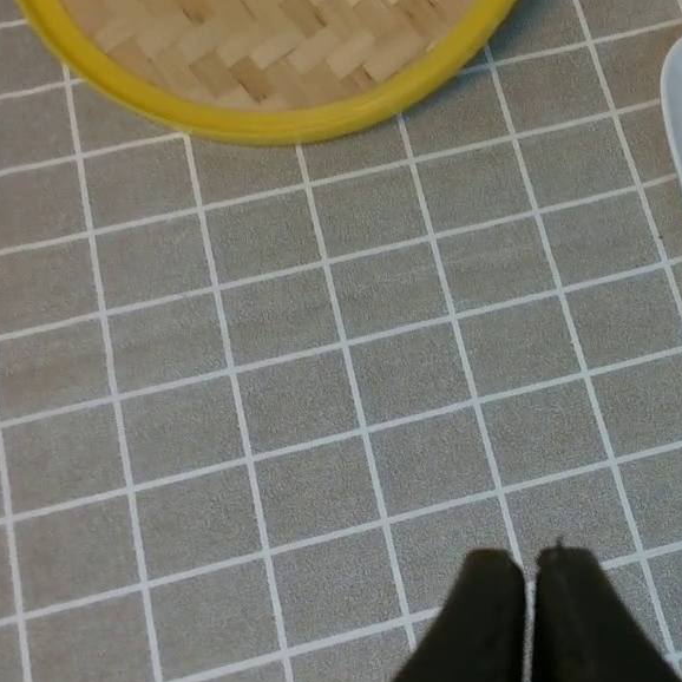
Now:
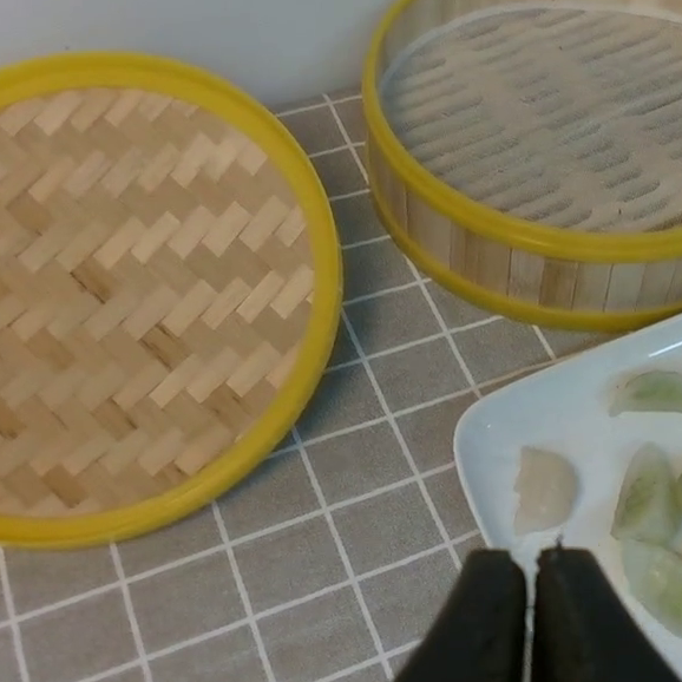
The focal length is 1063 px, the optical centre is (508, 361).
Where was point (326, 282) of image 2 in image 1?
out of view
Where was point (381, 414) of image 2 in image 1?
[581, 39]
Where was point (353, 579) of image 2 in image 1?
[536, 211]
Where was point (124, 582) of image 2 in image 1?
[308, 185]
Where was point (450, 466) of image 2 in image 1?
[652, 104]
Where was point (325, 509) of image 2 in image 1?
[513, 136]
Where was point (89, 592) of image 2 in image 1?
[274, 191]
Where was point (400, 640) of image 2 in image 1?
[579, 277]
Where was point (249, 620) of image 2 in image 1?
[429, 238]
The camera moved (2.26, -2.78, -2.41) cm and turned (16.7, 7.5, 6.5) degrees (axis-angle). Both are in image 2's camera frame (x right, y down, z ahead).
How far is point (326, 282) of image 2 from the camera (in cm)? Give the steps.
Match in image 1: out of view, so can't triangulate
Depth by eye ≈ 53.1 cm
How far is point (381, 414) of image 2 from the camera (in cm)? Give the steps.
Match in image 1: (581, 39)
Lens distortion: small
With the camera's turn undone = (581, 39) rotated by (-16.7, -7.5, -6.5) degrees = (423, 360)
Shift in y = 360 - 414 = -54 px
Pixels from centre = 360 - 361 = -1 px
Depth = (focal length × move down - pixels from centre × move ahead) / shift = (1063 × (-2.78) - (-1) × (-2.41)) / (-54) = (-2955.14 - 2.41) / (-54) = -2957.55 / (-54) = 54.8 cm
